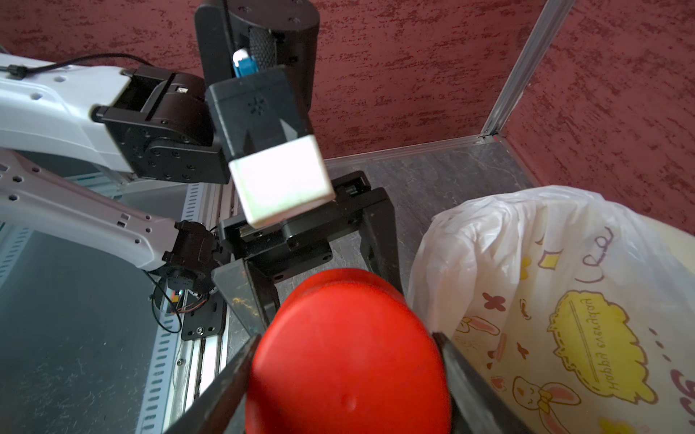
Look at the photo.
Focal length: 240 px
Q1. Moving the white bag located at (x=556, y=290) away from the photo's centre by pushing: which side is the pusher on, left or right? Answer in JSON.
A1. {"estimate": "left"}

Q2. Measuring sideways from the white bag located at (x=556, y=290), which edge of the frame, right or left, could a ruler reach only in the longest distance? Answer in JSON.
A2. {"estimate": "left"}

